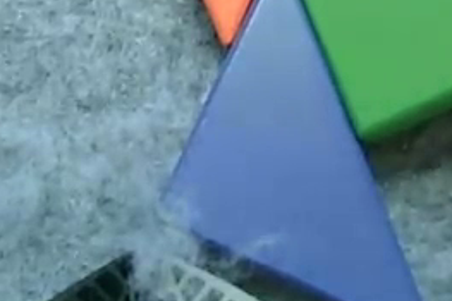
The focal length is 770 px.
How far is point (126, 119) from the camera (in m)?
0.134
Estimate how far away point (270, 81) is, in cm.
12.2
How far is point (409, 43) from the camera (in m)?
0.117
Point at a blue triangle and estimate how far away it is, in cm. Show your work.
Position in the image: (296, 174)
Endpoints: (182, 222), (362, 147)
Apparent span = √((362 − 182)² + (222 − 147)²) = 195 px
Actual span ≈ 3.0 cm
Distance from the camera = focal length × actual span / apparent span = 770 × 3.0 / 195 = 11.8 cm
